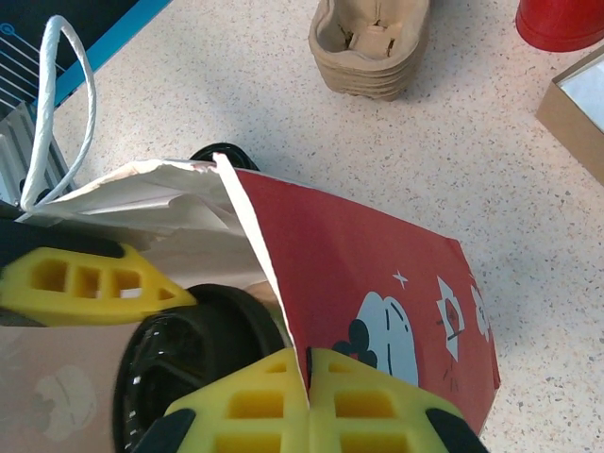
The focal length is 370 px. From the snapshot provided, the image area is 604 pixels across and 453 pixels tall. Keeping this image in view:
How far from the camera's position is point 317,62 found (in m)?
0.368

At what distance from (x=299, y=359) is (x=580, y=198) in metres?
0.363

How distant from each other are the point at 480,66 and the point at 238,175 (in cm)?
41.1

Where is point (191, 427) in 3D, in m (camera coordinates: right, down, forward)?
(-0.018, 0.031, 0.058)

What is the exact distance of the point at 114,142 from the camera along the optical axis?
54.6cm

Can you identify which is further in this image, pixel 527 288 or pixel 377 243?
pixel 527 288

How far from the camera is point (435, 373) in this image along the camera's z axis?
142mm

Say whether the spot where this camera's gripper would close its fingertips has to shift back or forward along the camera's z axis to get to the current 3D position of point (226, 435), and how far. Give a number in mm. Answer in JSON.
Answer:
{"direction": "back", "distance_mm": 34}

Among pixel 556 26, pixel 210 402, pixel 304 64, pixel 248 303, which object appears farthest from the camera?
pixel 304 64

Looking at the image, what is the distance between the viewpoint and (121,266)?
130mm

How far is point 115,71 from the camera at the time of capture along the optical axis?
23.25 inches

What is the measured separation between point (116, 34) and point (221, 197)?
67.6cm

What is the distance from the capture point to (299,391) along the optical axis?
0.227ft

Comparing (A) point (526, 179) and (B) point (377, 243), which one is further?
(A) point (526, 179)

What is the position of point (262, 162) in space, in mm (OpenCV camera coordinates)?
(-50, -83, 452)

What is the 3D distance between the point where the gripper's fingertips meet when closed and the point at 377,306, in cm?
3.4

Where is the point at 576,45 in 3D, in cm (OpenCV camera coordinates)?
(27.0, -18.3, 36.2)

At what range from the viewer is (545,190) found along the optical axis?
343mm

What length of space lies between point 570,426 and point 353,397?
1.067 feet

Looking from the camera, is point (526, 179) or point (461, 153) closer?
point (526, 179)

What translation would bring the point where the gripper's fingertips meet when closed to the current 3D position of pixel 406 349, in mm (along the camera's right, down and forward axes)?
(34, 6, 32)

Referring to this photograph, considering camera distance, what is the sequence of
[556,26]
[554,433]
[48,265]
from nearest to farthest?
[48,265], [554,433], [556,26]

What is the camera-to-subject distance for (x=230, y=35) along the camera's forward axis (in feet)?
1.732

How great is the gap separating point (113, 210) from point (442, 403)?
4.07 inches

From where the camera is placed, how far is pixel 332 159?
42.3cm

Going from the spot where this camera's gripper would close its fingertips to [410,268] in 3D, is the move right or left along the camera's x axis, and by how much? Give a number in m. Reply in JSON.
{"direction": "right", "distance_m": 0.042}

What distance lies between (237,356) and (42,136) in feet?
0.300
